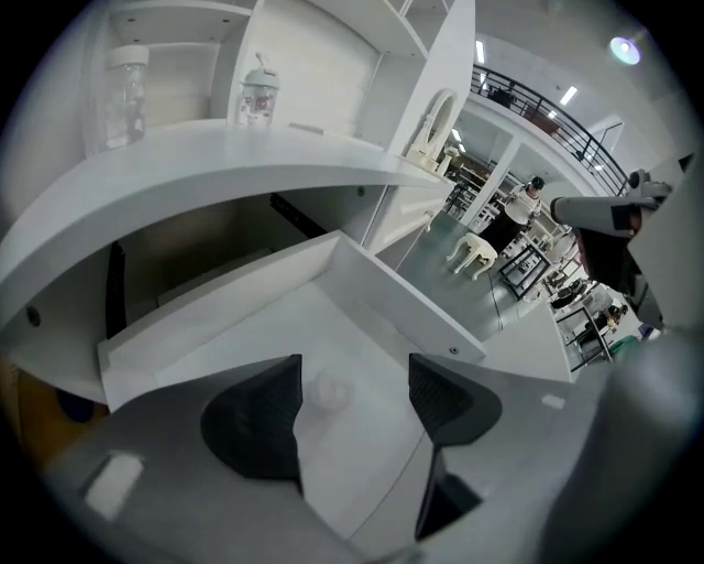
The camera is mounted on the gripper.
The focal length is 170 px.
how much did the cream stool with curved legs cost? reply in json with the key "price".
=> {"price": "can't tell from the photo"}
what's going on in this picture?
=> a gripper with two dark fingertips is held over an open white drawer in a white desk with shelves, with a big workshop-like room in the background.
Please compare the spot at pixel [458, 277] and the spot at pixel [369, 177] and say which is nearer to the camera.
=> the spot at pixel [369, 177]
Guess how far the drawer floor at [275, 329] is from the lens.
=> 20.0 cm
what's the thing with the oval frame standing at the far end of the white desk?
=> a small vanity mirror
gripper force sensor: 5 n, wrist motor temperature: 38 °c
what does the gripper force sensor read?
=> the gripper force sensor reads 5 n.
